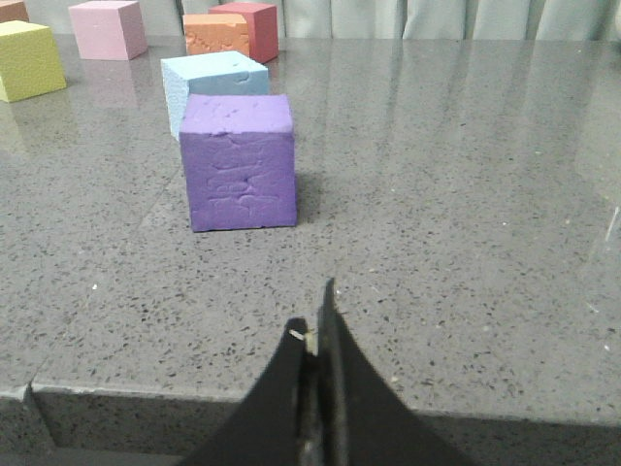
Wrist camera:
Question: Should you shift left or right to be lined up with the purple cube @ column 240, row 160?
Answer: Left.

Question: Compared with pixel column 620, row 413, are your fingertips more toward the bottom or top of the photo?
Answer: Top.

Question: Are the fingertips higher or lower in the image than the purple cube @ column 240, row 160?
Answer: Lower.

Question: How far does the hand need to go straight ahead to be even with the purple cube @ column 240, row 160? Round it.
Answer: Around 15 centimetres.

